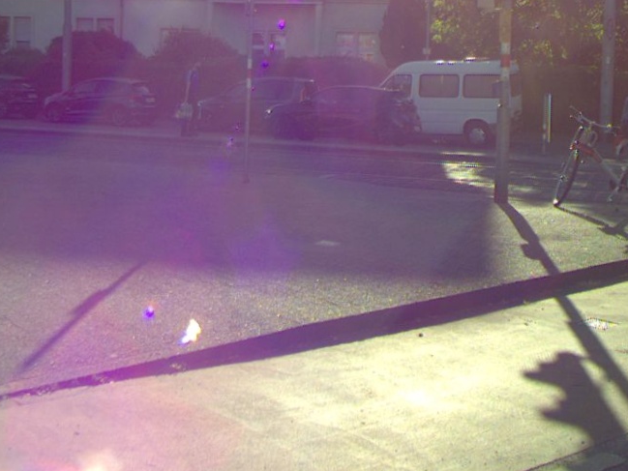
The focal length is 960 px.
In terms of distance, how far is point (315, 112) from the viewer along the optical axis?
2345 cm

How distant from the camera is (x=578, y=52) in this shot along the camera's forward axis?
1277 inches

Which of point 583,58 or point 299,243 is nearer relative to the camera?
point 299,243

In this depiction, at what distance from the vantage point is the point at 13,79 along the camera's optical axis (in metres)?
30.9

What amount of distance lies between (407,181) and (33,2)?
37.9 m

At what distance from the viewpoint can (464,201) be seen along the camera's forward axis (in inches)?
426

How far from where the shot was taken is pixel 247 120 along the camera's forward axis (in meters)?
27.6

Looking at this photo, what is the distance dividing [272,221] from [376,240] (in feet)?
3.56

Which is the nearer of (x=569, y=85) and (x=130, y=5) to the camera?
(x=569, y=85)

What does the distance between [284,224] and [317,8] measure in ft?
121

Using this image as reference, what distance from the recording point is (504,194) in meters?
11.9

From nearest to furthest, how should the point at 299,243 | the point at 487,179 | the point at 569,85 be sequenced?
the point at 299,243, the point at 487,179, the point at 569,85

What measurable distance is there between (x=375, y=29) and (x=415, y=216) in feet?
124

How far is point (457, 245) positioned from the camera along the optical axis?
837cm

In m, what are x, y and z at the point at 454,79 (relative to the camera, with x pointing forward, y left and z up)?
(25.09, -3.63, 3.91)

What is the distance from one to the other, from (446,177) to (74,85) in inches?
724

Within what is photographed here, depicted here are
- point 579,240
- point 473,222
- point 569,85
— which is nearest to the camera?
point 579,240

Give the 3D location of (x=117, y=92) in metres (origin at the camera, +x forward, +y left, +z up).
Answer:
(29.04, 6.08, 4.22)

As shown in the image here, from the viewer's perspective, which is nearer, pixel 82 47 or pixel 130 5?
pixel 82 47

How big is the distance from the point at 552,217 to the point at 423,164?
261 inches

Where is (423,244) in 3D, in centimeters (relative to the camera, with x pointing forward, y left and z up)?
(841, -93, -6)

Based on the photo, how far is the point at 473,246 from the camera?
330 inches

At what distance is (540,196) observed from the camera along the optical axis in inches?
471
